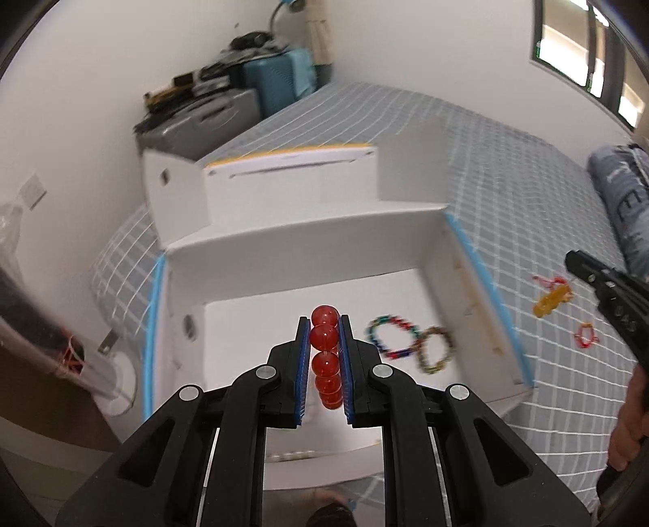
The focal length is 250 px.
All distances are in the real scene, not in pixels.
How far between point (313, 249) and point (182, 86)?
880mm

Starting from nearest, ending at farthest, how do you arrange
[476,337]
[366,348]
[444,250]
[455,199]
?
[366,348] < [476,337] < [444,250] < [455,199]

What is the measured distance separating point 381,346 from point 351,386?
0.779 feet

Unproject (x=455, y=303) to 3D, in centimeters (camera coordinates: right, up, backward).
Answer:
(16.6, -4.6, -28.0)

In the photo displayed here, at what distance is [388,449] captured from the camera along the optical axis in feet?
0.157

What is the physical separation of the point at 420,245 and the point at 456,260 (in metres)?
0.065

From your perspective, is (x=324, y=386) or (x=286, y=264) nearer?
(x=324, y=386)

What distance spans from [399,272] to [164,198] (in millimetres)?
340

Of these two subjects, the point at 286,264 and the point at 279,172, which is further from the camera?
the point at 279,172

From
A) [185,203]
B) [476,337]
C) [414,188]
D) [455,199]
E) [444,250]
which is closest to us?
[476,337]

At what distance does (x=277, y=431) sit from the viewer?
0.773 ft

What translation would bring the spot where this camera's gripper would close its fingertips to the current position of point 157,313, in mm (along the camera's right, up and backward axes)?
(-159, -10, -68)

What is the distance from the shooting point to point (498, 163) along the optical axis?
0.648 metres

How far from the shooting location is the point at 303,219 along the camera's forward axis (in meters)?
0.255

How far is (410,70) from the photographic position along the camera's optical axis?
851 mm

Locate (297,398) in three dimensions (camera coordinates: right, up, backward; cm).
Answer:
(-0.8, -3.9, -6.7)

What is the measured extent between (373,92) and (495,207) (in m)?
0.800

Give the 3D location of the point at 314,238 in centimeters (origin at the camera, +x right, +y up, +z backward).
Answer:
(-0.9, 3.0, -27.4)

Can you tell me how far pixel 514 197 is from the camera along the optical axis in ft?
1.748

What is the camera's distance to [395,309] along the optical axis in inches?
12.80

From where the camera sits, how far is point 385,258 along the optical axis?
1.078 feet

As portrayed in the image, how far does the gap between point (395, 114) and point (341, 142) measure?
345 millimetres

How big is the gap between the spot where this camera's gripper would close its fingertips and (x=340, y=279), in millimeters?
217

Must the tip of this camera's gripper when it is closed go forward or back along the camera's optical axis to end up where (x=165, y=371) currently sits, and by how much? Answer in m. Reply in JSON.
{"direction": "forward", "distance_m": 0.054}

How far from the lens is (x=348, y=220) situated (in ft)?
0.860

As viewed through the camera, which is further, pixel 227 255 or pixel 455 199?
pixel 455 199

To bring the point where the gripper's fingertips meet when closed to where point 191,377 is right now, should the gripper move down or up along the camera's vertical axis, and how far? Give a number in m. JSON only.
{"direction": "down", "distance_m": 0.092}
